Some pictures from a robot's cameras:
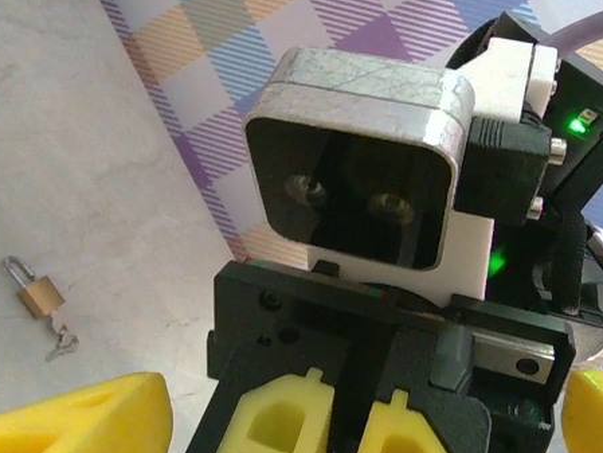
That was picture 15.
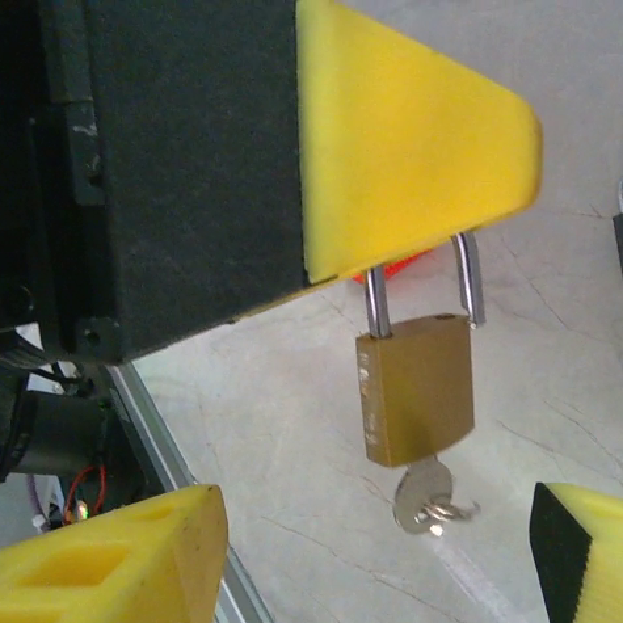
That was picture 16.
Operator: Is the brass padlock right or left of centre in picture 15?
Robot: left
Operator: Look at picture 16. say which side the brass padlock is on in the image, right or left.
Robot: right
